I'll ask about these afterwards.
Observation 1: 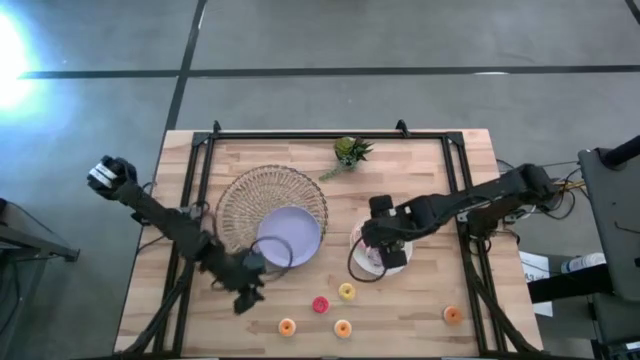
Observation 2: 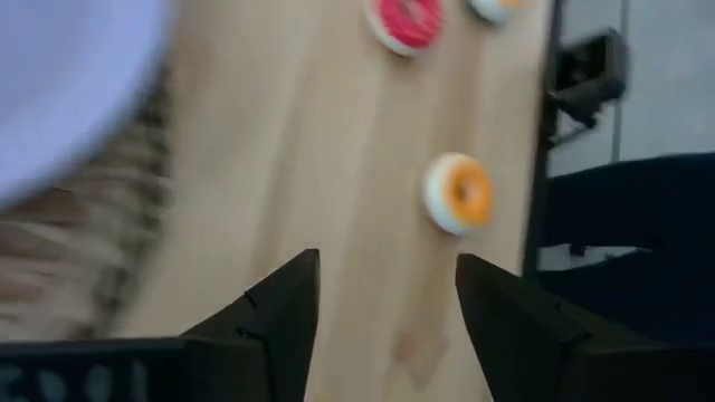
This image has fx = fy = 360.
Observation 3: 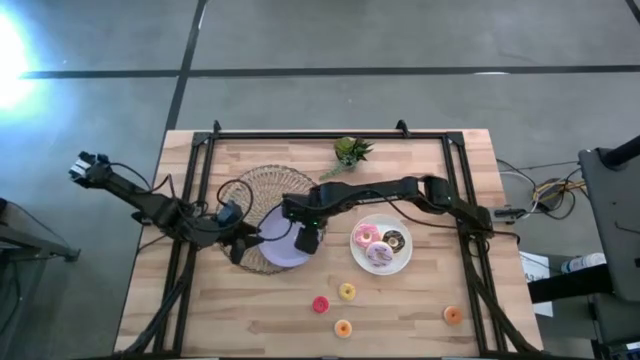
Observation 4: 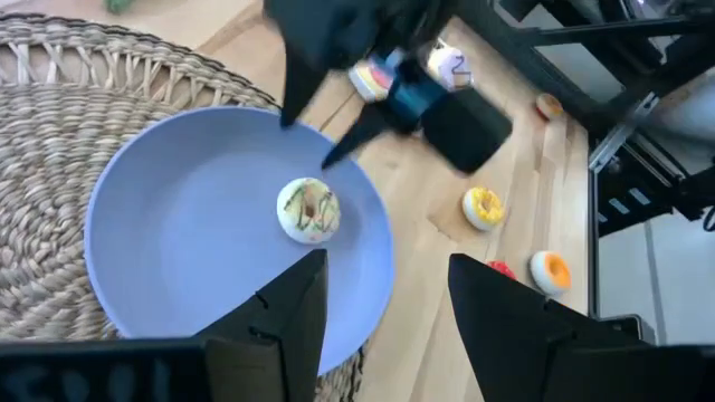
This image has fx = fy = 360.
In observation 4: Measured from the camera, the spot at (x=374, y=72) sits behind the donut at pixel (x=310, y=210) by eleven centimetres.
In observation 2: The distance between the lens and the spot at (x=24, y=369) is three centimetres.
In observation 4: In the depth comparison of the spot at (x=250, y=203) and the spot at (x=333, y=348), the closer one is the spot at (x=333, y=348).
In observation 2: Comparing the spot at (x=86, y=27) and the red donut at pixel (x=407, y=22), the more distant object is the red donut at pixel (x=407, y=22).
